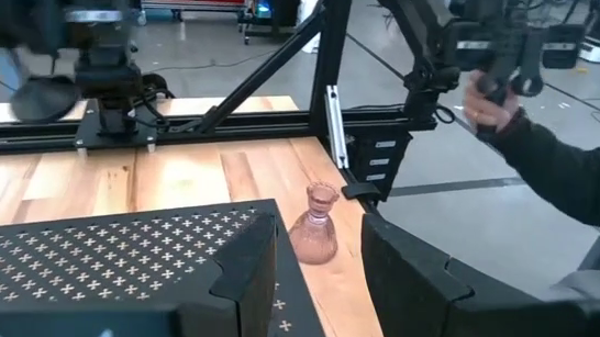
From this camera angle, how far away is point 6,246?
245 millimetres

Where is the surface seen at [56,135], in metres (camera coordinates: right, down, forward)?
(-0.405, -0.055, 0.574)

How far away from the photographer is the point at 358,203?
553 millimetres

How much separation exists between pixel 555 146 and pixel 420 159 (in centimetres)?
178.6

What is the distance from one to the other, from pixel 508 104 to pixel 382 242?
1.502ft

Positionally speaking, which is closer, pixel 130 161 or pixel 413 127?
pixel 130 161

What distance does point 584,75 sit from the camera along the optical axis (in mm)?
4040

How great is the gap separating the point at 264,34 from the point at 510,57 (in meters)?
3.69

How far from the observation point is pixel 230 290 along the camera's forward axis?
2.42 inches

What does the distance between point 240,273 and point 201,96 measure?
2692mm

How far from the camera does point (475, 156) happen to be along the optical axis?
2.35m

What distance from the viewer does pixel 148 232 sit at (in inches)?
10.87

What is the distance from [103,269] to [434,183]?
201.2 centimetres

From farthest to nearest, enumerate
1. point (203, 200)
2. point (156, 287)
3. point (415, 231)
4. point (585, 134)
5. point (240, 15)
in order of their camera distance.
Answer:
point (240, 15)
point (585, 134)
point (415, 231)
point (203, 200)
point (156, 287)

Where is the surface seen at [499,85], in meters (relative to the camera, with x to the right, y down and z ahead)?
(0.245, -0.103, 0.443)

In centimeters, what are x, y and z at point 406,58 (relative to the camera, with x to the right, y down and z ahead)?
(109.9, -114.1, 372.8)

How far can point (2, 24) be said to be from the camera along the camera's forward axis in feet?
0.93

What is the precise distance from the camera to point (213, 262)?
0.07 metres

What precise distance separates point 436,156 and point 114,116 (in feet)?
6.82

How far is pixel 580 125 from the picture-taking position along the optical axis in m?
2.93

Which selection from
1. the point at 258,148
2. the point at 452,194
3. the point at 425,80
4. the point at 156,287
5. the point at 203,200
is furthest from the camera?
the point at 452,194

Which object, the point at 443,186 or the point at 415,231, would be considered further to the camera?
the point at 443,186

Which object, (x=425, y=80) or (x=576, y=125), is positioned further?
(x=576, y=125)
